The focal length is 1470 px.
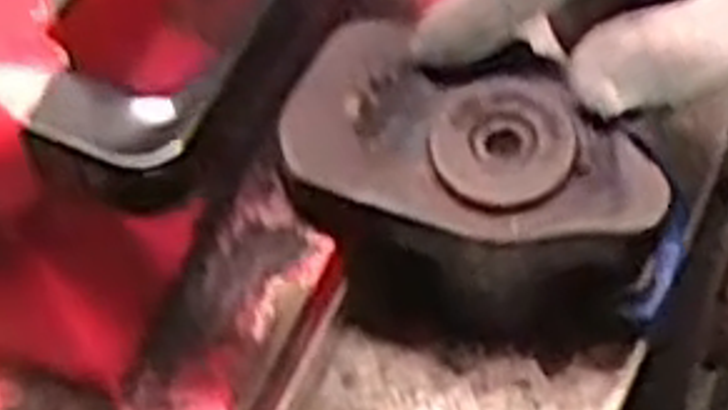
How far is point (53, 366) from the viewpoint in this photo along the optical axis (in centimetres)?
42.0

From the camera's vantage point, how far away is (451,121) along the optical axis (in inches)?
16.91

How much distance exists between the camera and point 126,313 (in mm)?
412

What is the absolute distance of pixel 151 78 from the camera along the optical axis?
0.43 meters

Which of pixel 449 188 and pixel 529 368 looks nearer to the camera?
pixel 449 188

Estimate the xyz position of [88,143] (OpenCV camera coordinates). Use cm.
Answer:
(-6.6, -1.5, 36.0)

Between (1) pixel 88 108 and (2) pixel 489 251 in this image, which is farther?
(2) pixel 489 251

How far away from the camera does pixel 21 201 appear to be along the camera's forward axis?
38.3 cm

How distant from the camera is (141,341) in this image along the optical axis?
419mm

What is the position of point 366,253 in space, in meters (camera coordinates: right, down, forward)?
(0.001, 0.014, 0.437)

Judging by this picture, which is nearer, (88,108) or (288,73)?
(88,108)

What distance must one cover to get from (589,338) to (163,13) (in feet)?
0.55

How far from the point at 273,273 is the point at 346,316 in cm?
3.8

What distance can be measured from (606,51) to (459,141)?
0.162 feet

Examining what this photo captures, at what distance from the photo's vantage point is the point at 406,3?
0.49 m

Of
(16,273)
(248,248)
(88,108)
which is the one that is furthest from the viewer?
(248,248)

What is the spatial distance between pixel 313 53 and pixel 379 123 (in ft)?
0.10

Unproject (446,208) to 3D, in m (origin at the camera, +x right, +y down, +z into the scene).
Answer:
(0.023, 0.001, 0.416)

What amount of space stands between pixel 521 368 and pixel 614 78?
10.3 cm

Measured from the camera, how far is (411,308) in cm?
45.5

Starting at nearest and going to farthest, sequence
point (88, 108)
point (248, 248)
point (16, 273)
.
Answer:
1. point (88, 108)
2. point (16, 273)
3. point (248, 248)

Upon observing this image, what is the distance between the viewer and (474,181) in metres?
0.42
